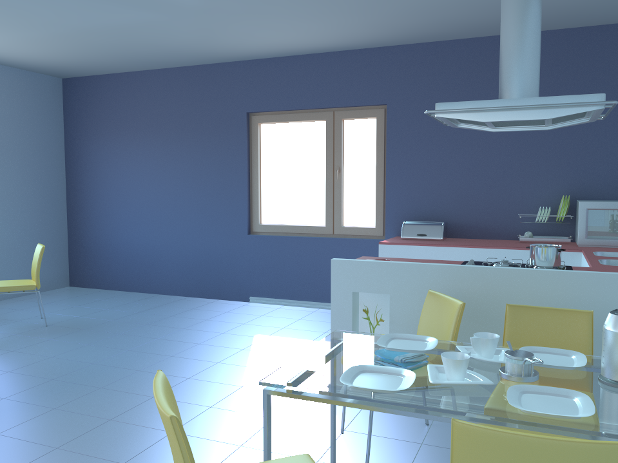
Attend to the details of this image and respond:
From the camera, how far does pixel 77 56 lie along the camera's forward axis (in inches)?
223

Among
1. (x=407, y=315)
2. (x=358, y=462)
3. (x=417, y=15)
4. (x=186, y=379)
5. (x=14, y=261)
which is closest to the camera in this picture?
(x=358, y=462)

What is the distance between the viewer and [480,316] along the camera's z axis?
117 inches

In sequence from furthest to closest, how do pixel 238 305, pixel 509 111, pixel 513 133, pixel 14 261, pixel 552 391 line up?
1. pixel 14 261
2. pixel 238 305
3. pixel 513 133
4. pixel 509 111
5. pixel 552 391

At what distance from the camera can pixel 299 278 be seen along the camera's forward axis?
5769 millimetres

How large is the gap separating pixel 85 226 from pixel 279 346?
11.8 ft

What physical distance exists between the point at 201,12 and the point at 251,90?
1.61 m

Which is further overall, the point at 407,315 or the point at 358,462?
the point at 407,315

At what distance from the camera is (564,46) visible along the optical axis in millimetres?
4700

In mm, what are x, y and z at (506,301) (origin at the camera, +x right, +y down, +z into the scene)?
(1002, 357, 2909)

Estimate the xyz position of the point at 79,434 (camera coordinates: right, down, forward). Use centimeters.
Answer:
(-112, 100, 279)

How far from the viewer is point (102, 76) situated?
6.55 m

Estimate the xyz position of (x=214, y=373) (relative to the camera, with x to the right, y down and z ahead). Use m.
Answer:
(-0.62, 0.93, 3.72)

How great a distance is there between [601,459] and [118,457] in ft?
6.85

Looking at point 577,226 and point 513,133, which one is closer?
point 577,226

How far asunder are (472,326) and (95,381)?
230cm

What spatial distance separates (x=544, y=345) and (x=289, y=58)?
4.08 meters

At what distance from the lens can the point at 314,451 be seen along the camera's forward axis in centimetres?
261

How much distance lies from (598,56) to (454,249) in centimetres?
194

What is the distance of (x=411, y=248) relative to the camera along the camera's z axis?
470cm

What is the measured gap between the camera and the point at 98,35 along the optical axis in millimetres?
4874

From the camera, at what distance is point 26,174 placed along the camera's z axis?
6.35 m

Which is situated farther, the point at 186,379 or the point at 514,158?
the point at 514,158
